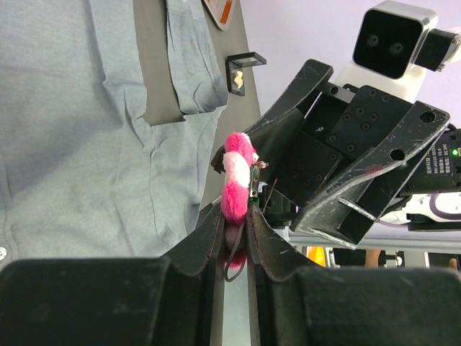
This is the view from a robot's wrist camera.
Operator: How far forward must the end effector still travel before its fingertips draw even with the garment @ <98, 183>?
Robot: About 115 millimeters
Operator: Estimate how far the garment @ <98, 183> sits to the left or right of the gripper tips.
Robot: 158 millimeters left
